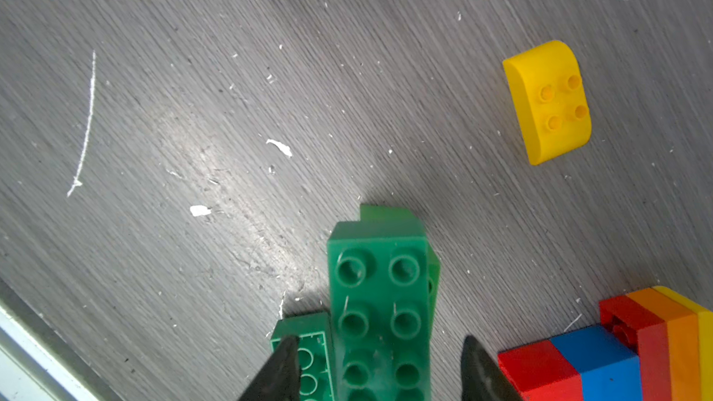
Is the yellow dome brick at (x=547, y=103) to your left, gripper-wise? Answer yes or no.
No

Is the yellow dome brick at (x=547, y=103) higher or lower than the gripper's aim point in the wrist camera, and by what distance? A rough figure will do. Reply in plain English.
To line the gripper up with the yellow dome brick at (x=547, y=103) in its own frame, it must move 4 centimetres up.

